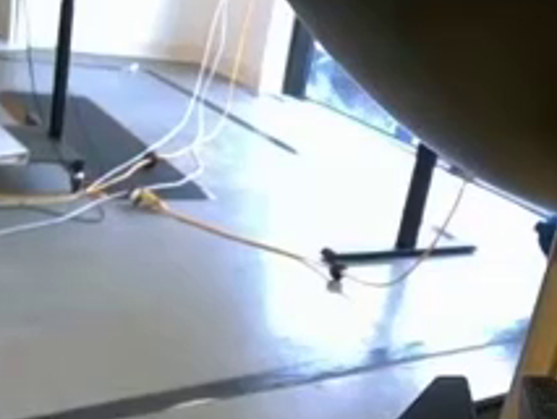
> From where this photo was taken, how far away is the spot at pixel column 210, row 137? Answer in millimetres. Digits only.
4459
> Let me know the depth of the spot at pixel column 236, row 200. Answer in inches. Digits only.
142
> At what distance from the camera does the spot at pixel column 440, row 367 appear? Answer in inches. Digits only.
100
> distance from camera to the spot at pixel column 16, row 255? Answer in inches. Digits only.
108
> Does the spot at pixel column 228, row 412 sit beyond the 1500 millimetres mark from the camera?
Yes.
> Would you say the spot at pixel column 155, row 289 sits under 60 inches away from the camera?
No.
